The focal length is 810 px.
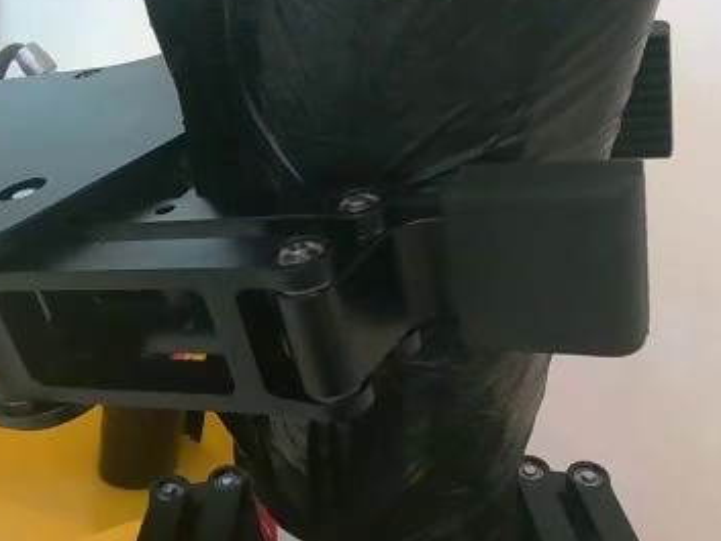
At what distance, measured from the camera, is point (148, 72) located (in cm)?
13.6

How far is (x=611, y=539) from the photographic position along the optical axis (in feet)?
0.438

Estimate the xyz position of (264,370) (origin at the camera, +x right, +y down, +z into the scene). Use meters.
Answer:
(-0.011, 0.012, 0.095)

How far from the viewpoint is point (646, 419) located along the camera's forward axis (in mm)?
301

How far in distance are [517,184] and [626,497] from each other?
267 millimetres

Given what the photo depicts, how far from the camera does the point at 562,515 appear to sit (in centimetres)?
13.9

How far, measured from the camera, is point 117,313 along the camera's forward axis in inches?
3.91

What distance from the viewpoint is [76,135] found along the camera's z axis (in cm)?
11.3

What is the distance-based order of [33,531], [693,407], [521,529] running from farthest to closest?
1. [33,531]
2. [693,407]
3. [521,529]

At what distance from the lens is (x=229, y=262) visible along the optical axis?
88 mm

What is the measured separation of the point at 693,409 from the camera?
0.286 meters

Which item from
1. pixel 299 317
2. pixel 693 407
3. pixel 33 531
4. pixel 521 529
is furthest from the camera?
pixel 33 531

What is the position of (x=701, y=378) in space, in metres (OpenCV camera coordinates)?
(0.119, 0.038, 0.282)

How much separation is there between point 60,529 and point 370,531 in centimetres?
33.3

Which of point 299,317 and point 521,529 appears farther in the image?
point 521,529

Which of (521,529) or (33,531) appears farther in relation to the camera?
(33,531)

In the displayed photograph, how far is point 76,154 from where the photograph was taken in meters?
0.105

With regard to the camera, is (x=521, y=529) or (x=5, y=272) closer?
(x=5, y=272)

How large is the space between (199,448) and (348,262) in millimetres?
402

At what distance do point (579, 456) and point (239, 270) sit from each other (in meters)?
0.273

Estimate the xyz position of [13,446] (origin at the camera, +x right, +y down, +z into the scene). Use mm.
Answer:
(-192, 97, 439)

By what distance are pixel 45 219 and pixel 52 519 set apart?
359 mm

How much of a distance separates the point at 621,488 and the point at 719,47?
0.547 ft
